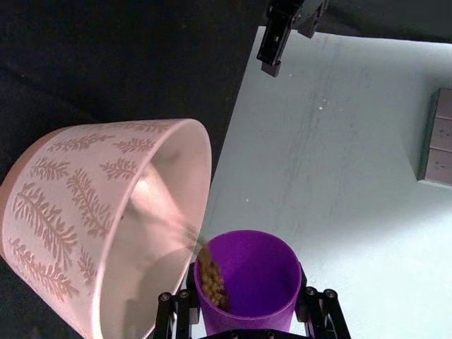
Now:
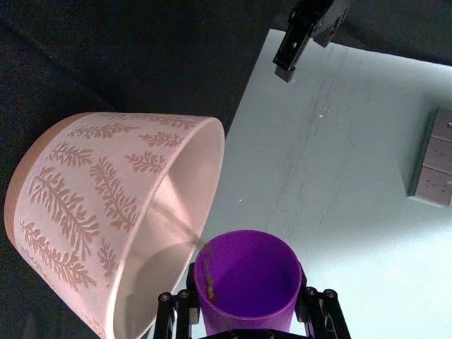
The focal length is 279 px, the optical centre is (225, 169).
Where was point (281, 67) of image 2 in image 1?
[265, 62]
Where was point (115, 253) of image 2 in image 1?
[93, 261]
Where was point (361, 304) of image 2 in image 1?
[380, 294]
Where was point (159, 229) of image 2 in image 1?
[155, 235]
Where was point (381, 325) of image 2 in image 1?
[403, 314]
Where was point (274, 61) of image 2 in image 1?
[258, 57]
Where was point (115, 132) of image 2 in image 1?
[91, 142]
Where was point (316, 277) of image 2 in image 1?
[330, 271]
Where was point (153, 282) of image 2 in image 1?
[153, 288]
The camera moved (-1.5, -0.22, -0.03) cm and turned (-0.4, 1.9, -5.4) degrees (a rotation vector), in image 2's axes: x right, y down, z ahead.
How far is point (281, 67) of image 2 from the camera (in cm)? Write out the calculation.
Match in image 1: (265, 62)
Lens distortion: small
Corrected for the turn = (265, 62) rotated by (0.4, -1.9, 5.4) degrees = (266, 64)
Parallax in x = 266 - 281 = -15 px
Pixels from centre = 266 - 225 = 41 px
Depth = (focal length · move right - pixels from centre · move ahead) / parallax = (279 · (-1.5) - 41 · (-0.03)) / (-15) = (-418.5 - (-1.23)) / (-15) = -417.27 / (-15) = 27.8 cm
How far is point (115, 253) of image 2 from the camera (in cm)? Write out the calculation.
Match in image 1: (93, 261)
Lens distortion: small
Corrected for the turn = (93, 261) rotated by (0.4, -1.9, 5.4) degrees = (74, 247)
Parallax in x = 74 - 115 = -41 px
Pixels from centre = 74 - 225 = -151 px
Depth = (focal length · move right - pixels from centre · move ahead) / parallax = (279 · (-1.5) - (-151) · (-0.03)) / (-41) = (-418.5 - 4.53) / (-41) = -423.03 / (-41) = 10.3 cm
